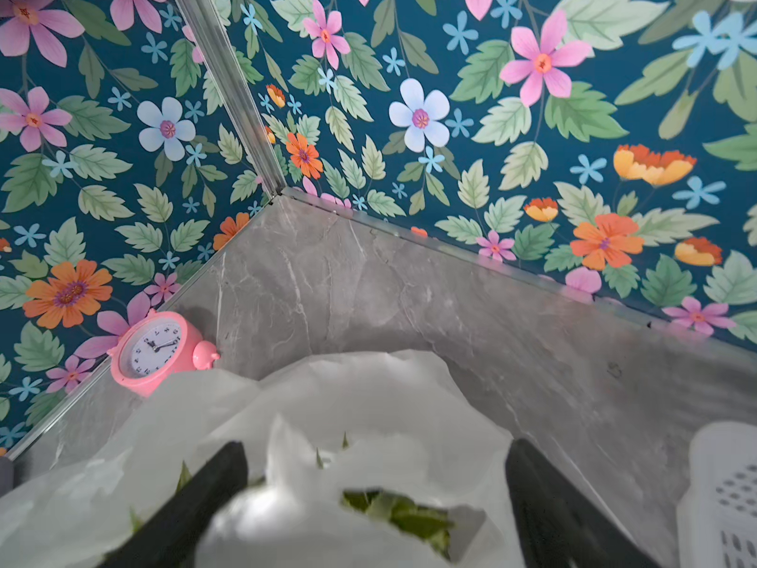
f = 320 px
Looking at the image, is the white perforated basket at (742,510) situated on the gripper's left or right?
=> Right
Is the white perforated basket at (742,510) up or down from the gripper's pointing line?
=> Down
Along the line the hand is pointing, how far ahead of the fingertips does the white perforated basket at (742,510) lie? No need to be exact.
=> About 10 cm
